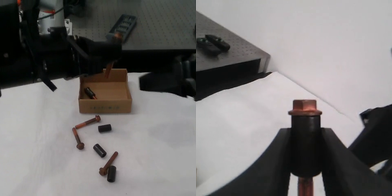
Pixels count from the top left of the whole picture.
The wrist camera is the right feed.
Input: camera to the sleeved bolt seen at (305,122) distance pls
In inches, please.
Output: about 4.2 in
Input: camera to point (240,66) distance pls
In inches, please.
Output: about 29.2 in
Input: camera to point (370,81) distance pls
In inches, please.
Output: about 27.0 in
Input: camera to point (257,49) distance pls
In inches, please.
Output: about 34.4 in
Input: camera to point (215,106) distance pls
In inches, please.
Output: about 22.9 in
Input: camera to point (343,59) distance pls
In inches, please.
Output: about 27.9 in
